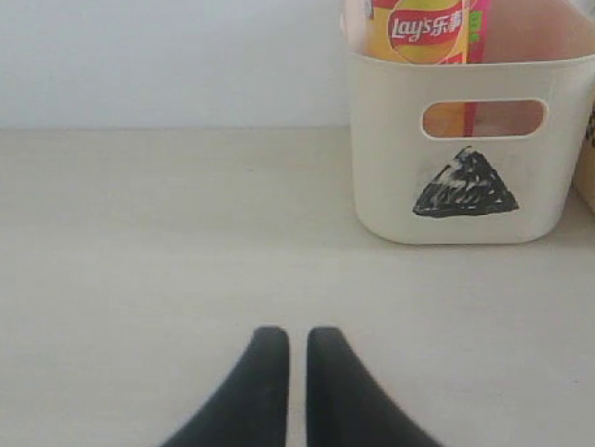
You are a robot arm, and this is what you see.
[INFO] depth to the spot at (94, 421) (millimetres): 356
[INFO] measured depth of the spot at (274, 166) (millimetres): 617
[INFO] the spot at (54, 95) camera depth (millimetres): 690
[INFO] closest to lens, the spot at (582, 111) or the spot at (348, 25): spot at (582, 111)
